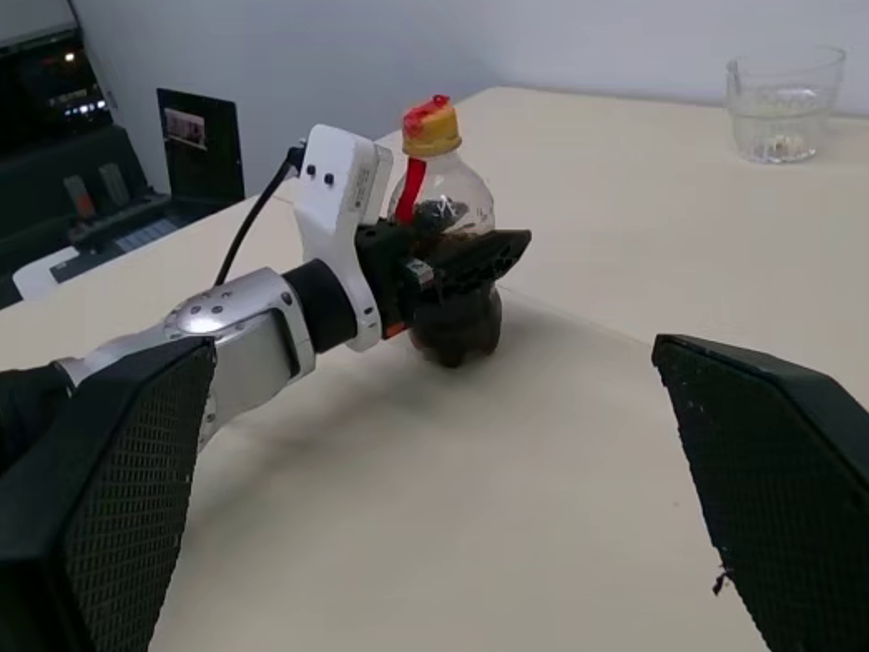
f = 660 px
### Does the cap @ (431, 123) have a width larger than 0.04 m?
No

### In camera terms, the target is the cap @ (431, 123): what left/right, up/down and forward/back move should the bottle @ (441, 198) make to get there? Measure in m.
0.008 m to the left, 0.035 m up and 0.023 m back

